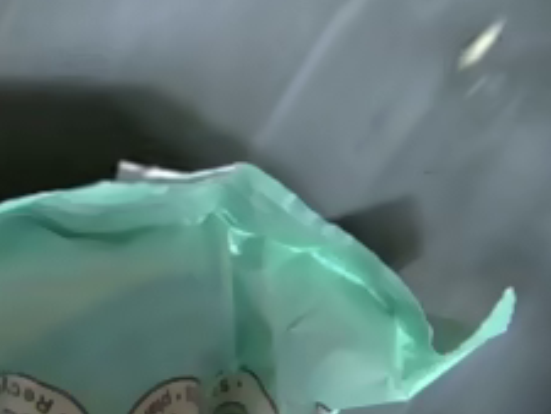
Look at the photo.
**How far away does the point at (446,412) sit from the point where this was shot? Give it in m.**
0.115 m.

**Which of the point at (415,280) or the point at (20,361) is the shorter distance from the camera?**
The point at (20,361).

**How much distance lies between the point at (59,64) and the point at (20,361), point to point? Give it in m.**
0.033 m.

